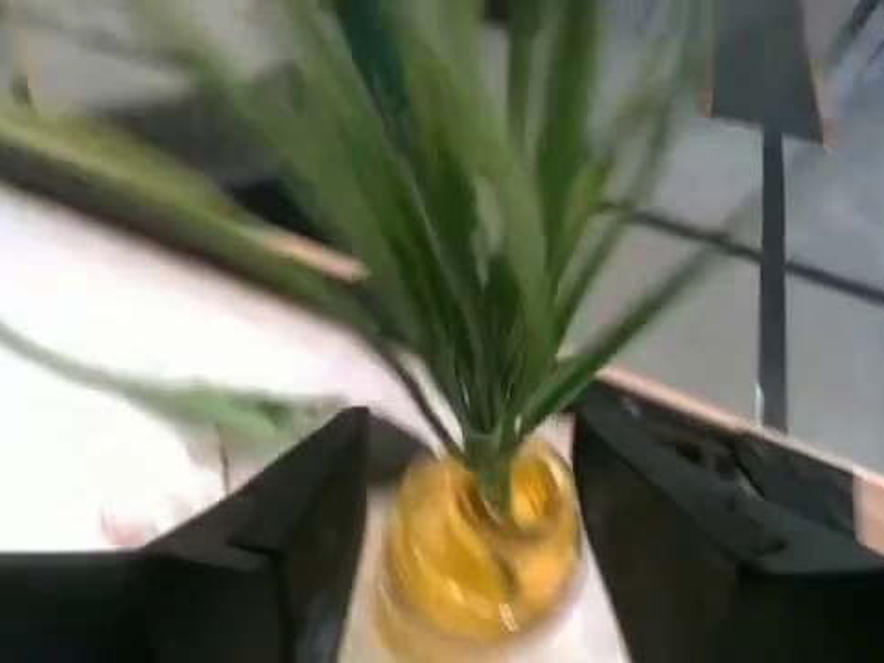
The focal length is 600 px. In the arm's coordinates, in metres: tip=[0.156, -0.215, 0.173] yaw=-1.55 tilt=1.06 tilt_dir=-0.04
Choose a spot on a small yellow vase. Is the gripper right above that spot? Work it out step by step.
Small yellow vase: pixel (476, 542)
Where the gripper would land: (430, 567)
Gap right in the picture ~ 0.011 m
Gap up in the picture ~ 0.003 m
Picture right, in the arm's axes = (cos(yaw), sin(yaw)) = (cos(-1.55), sin(-1.55)) = (0.021, -1.000)
Picture up, in the arm's axes = (-sin(yaw), cos(yaw)) = (1.000, 0.021)
Move = gap right * picture right + gap up * picture up = 0.011 * (0.021, -1.000) + 0.003 * (1.000, 0.021) = (0.003, -0.011) m
Target = tip + move = (0.156, -0.215) + (0.003, -0.011) = (0.159, -0.226) m
Length of the move = sqrt(0.003**2 + (-0.011)**2) = 0.011 m
Lined up (within 0.02 m)? 0.011 < 0.02, so yes
